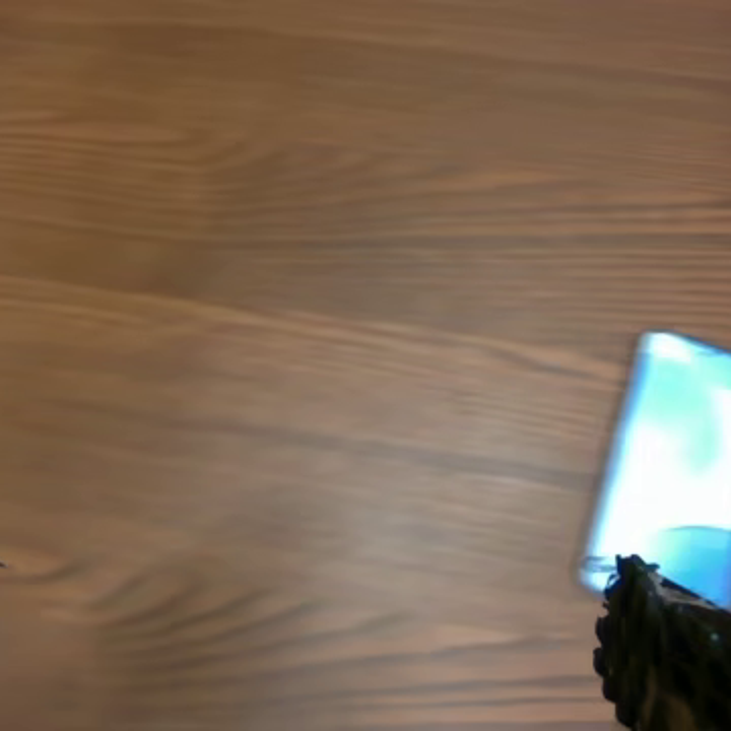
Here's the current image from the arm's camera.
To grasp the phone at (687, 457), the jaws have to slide right.
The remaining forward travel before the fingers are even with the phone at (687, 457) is 237 mm.
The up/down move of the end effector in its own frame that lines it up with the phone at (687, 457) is 135 mm down.
